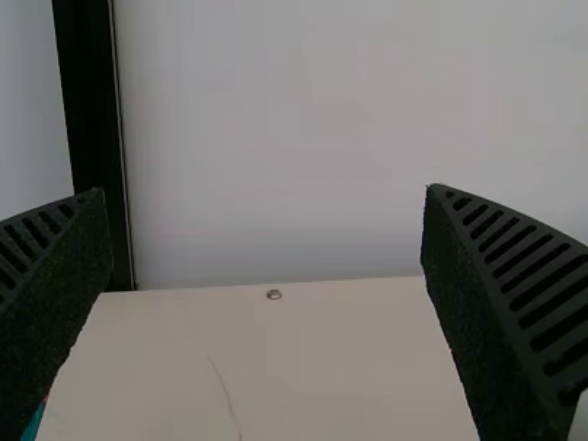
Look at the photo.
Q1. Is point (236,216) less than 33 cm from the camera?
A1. No

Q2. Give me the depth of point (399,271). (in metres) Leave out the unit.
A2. 0.611

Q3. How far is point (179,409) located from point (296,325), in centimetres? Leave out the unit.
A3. 12.8

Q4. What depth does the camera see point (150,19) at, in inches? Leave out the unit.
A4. 18.6

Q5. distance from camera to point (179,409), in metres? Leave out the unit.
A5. 0.401

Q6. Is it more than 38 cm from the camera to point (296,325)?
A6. Yes

